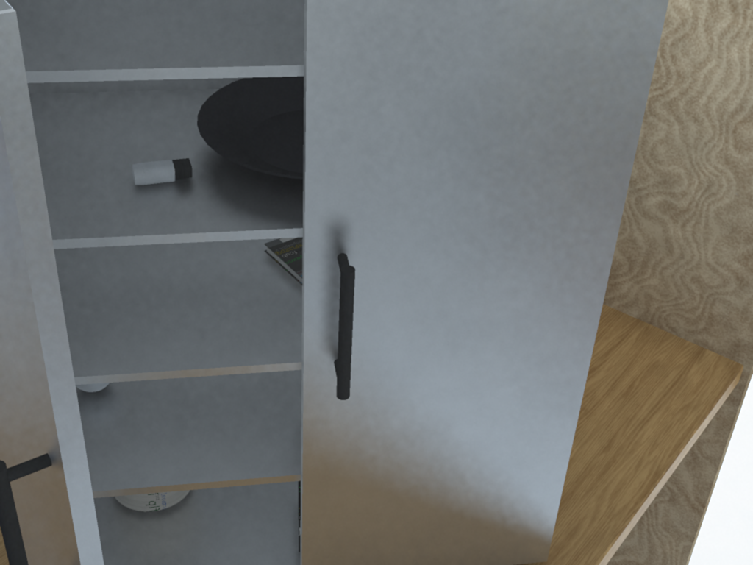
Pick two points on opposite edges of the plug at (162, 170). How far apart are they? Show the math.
Actual size ≈ 4.6 cm
Opposite edges: (132, 174), (191, 168)
Size in the image = √((191 - 132)² + (174 - 168)²) = 59 px
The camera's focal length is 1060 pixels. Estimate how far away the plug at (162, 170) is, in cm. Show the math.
Distance from the camera = focal length · actual size / size in the image = 1060 · 4.6 / 59 = 82.6 cm
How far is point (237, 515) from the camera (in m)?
1.102
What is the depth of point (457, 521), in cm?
102.0
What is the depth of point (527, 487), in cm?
100.7
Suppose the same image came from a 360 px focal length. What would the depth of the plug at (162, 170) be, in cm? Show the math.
Distance from the camera = focal length · actual size / size in the image = 360 · 4.6 / 59 = 28.1 cm
